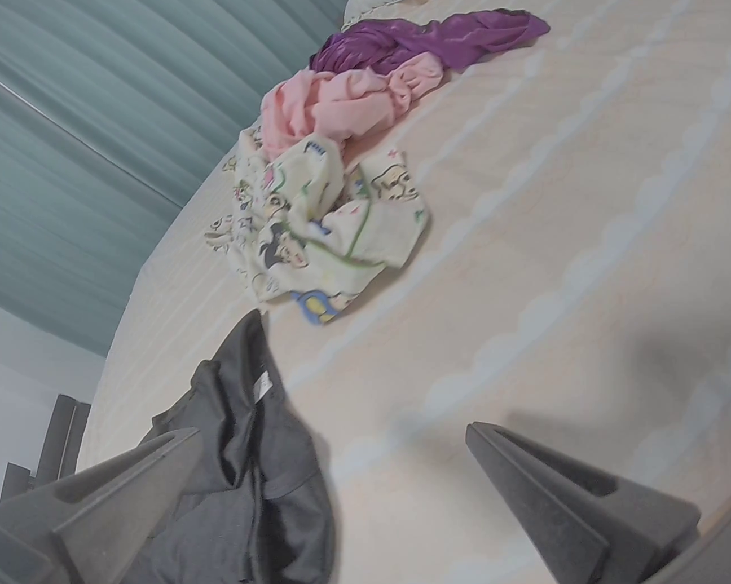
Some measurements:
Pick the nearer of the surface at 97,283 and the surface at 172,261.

The surface at 172,261.

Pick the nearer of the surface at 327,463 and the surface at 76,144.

The surface at 327,463.

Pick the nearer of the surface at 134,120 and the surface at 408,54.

The surface at 408,54.

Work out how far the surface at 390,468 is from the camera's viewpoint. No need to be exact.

13 cm.

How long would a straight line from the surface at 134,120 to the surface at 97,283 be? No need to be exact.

118 cm.

